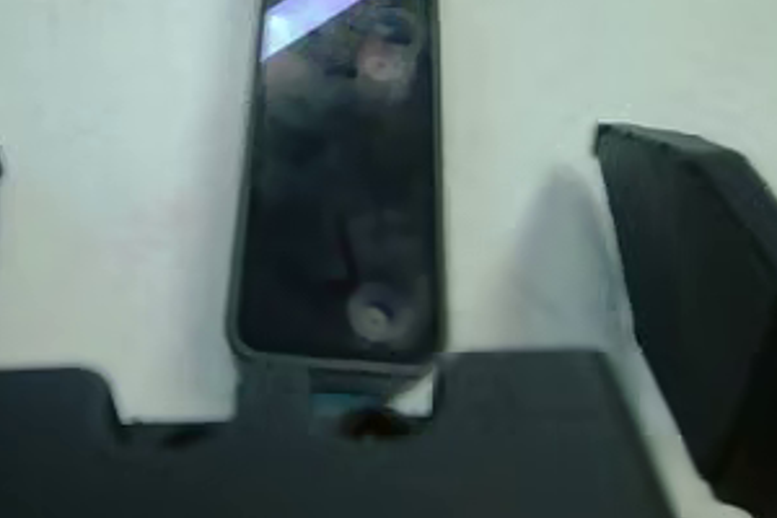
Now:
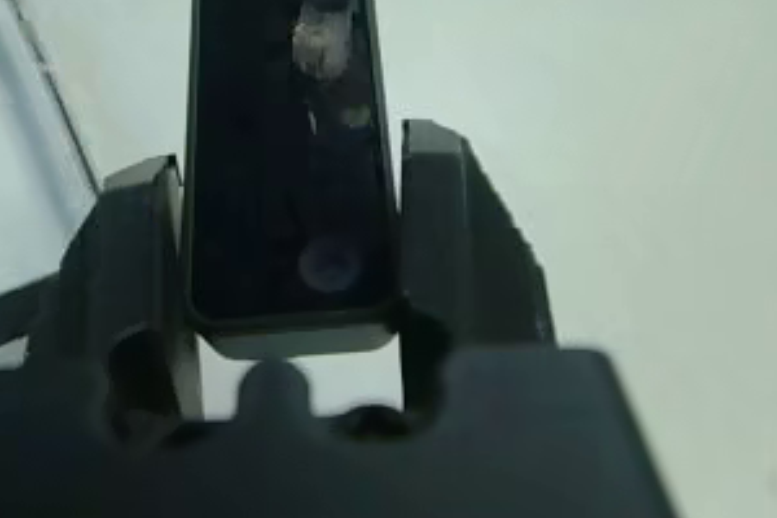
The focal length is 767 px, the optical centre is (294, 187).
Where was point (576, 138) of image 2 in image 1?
out of view
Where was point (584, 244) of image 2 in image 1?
out of view
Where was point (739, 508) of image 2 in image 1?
out of view
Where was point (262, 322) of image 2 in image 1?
on the gripper
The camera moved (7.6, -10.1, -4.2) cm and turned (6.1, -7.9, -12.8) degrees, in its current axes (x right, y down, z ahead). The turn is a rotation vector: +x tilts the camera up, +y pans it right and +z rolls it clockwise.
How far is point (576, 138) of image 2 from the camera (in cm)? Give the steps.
In image 1: out of view, so can't triangulate
Estimated depth ≈ 24.7 cm
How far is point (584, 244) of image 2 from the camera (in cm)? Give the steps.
In image 1: out of view, so can't triangulate
Estimated depth ≈ 22.7 cm
